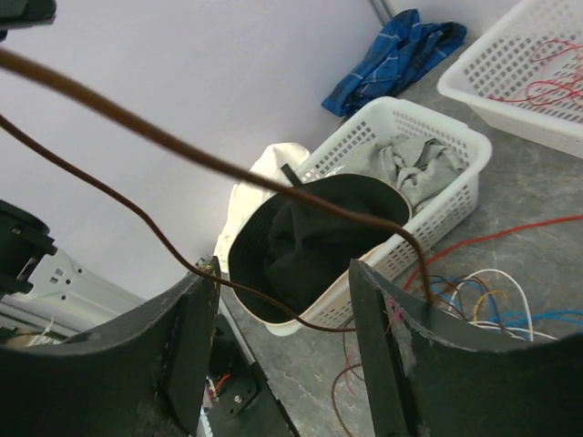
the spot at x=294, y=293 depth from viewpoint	45.2 centimeters
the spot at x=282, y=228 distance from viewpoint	48.6 centimeters
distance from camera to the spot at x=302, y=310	45.6 centimeters
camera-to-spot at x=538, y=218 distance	41.8 centimeters
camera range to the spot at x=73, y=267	42.9 centimeters
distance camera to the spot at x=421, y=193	44.7 centimeters
